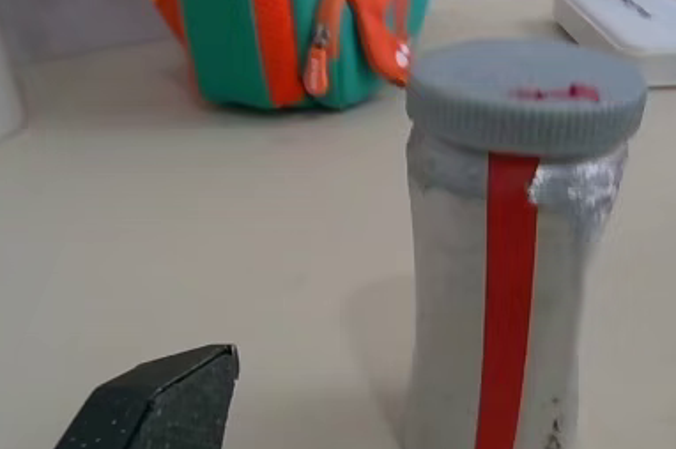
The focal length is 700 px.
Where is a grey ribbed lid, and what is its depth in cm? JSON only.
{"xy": [517, 96], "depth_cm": 13.3}
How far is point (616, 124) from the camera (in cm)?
13.4
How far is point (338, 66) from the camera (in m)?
0.417
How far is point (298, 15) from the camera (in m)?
0.401
